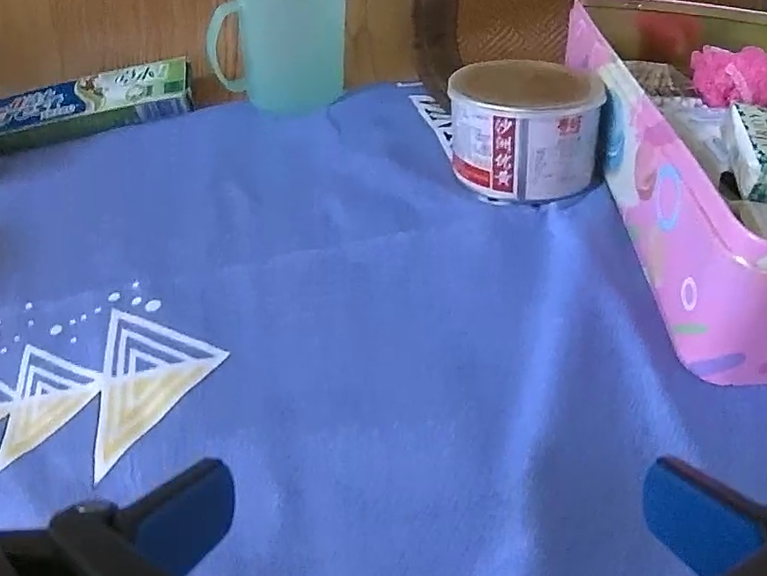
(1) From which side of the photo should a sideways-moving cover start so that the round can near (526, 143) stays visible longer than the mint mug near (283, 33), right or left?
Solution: left
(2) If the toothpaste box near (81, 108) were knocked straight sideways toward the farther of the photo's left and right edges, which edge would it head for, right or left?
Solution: right
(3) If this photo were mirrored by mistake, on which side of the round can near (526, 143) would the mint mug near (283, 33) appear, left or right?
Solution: right
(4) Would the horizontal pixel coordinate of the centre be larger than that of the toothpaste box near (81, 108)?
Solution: yes
